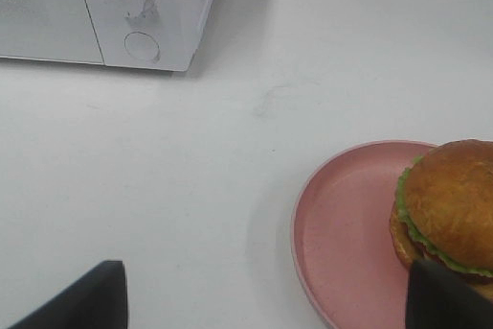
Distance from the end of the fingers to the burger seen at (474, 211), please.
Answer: 22.8 cm
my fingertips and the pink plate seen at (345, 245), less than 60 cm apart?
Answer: yes
